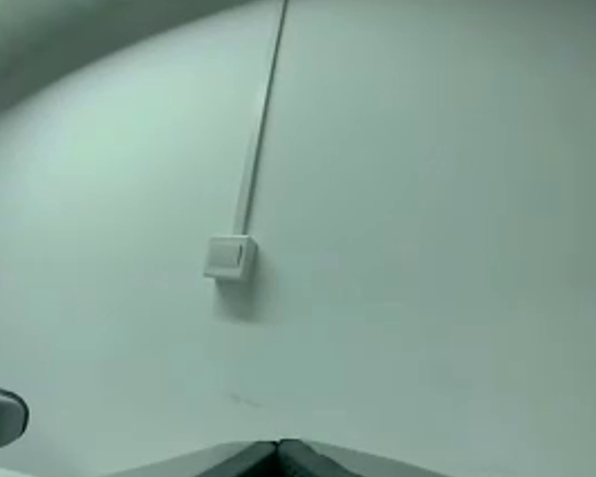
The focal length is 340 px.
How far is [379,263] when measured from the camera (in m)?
0.58

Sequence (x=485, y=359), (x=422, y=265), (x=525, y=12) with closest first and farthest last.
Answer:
(x=485, y=359) < (x=422, y=265) < (x=525, y=12)

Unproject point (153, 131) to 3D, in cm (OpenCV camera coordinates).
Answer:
(-40.2, -31.1, 90.2)

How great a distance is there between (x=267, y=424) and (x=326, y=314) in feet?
0.74

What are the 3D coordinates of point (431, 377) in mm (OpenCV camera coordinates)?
(214, 215, 492)

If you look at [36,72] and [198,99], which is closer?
[198,99]

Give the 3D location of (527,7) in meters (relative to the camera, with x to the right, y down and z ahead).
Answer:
(0.541, -0.556, 0.657)

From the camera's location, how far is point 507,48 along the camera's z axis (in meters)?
0.64

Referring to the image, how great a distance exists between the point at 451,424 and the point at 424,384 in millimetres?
77

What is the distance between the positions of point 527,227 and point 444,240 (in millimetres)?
144

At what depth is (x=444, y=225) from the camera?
56.7cm

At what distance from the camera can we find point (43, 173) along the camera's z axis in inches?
42.11

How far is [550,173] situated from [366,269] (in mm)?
375

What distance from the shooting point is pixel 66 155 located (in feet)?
3.43

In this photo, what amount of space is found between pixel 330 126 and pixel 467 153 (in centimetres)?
27.8

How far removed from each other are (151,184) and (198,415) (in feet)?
1.89

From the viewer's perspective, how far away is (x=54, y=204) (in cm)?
97.7

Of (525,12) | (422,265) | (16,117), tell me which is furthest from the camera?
(16,117)

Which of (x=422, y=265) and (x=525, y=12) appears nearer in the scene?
(x=422, y=265)

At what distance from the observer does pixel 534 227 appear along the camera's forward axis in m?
0.52

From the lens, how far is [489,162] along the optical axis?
57.6 cm

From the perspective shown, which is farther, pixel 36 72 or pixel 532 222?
pixel 36 72

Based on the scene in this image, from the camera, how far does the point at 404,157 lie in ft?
2.08
